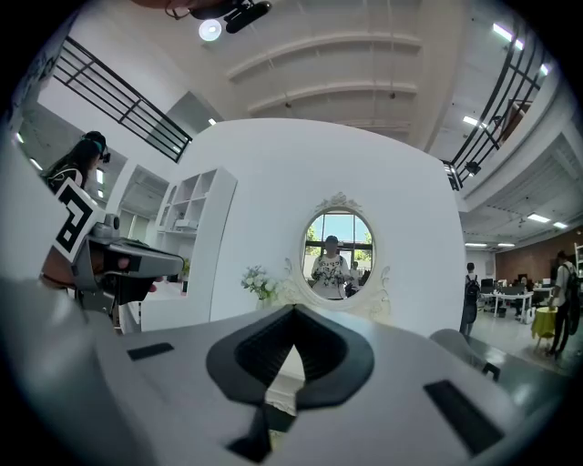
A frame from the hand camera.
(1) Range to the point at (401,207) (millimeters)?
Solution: 709 millimeters
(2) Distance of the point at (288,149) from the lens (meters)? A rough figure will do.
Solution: 1.11 meters
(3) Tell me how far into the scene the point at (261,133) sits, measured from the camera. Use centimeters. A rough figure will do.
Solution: 132 centimeters
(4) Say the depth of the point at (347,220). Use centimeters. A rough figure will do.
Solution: 81 centimeters
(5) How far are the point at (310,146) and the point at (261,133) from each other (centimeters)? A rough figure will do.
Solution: 69 centimeters
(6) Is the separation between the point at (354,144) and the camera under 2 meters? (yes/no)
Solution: Yes
